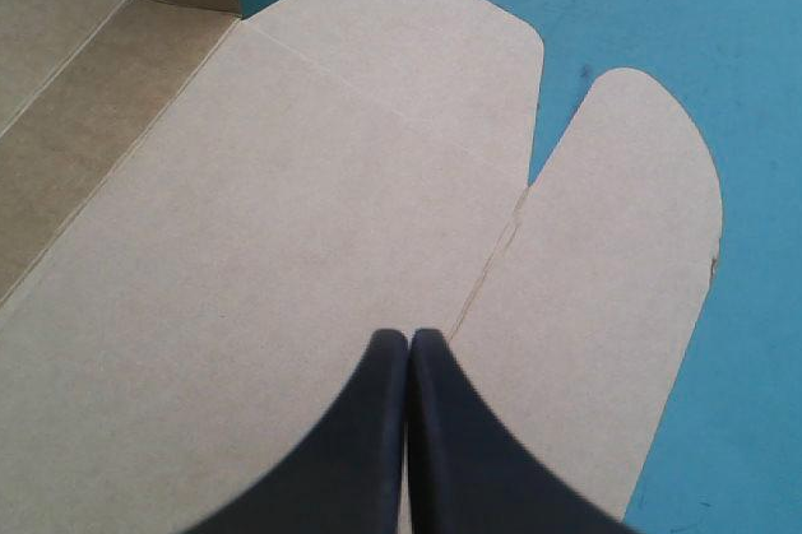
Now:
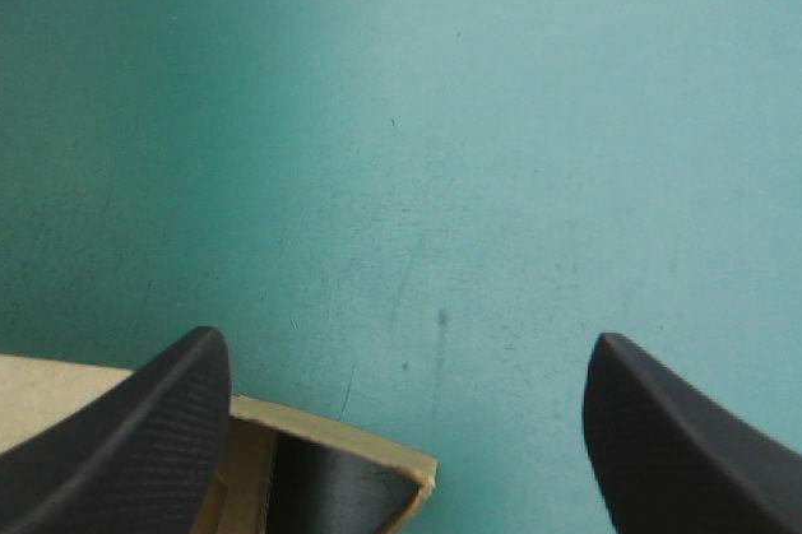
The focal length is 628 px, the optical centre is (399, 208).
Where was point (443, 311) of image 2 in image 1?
[586, 66]
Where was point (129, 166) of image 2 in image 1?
out of view
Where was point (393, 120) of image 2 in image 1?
out of view
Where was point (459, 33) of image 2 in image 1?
out of view
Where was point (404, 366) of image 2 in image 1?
[537, 106]
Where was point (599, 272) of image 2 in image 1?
[765, 62]
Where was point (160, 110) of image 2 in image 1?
out of view
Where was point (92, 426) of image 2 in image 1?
on the gripper
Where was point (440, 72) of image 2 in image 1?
out of view
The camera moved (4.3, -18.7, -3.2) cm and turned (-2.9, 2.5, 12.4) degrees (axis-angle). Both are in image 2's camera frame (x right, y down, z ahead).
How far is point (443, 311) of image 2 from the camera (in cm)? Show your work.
Same point in image 1: (586, 66)
Lens distortion: small
Without the rotation = (586, 66) rotated by (2.9, -2.5, -12.4) degrees = (521, 0)
Shift in y = 0 - 311 = -311 px
Pixels from centre = 0 - 208 = -208 px
Depth = (focal length * move down - pixels from centre * move ahead) / shift = (628 * (-18.7) - (-208) * (-3.2)) / (-311) = (-11743.6 - 665.6) / (-311) = -12409.2 / (-311) = 39.9 cm
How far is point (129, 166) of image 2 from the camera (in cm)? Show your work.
Same point in image 1: out of view, so can't triangulate
Estimated depth: about 44.9 cm
